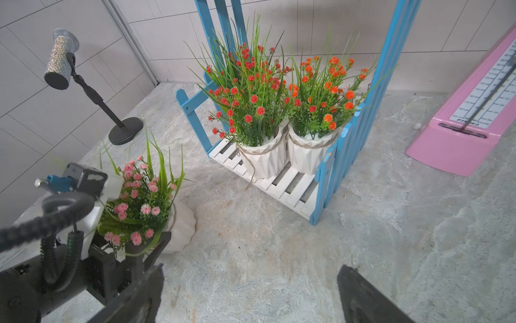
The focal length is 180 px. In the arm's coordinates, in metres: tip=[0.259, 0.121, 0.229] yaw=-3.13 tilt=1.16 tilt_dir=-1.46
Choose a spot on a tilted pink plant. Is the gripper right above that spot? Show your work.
Tilted pink plant: at (140, 200)
Spot straight below the gripper: (284, 308)
Gap right in the picture ≈ -0.198 m
Gap up in the picture ≈ 0.117 m
Picture right, in the arm's axes = (cos(yaw), sin(yaw)) = (cos(-3.13), sin(-3.13)) = (-1.000, -0.012)
Picture up, in the arm's axes = (-sin(yaw), cos(yaw)) = (0.012, -1.000)
Move = gap right · picture right + gap up · picture up = -0.198 · (-1.000, -0.012) + 0.117 · (0.012, -1.000) = (0.199, -0.115) m
Goal = tip + move = (0.259, 0.121) + (0.199, -0.115) = (0.458, 0.006) m
Length of the move = √(0.199² + (-0.115)²) = 0.230 m
Lined up (within 0.02 m)? 0.230 ≥ 0.02, so no
